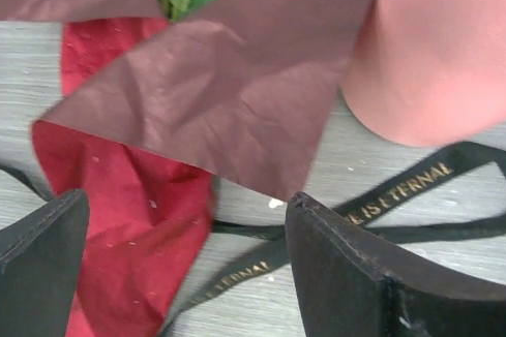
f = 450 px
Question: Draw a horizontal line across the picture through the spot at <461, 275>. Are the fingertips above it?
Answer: yes

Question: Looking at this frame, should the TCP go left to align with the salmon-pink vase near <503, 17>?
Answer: no

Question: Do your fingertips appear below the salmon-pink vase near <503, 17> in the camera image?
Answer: yes

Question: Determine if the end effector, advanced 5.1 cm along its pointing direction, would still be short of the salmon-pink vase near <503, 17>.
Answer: no

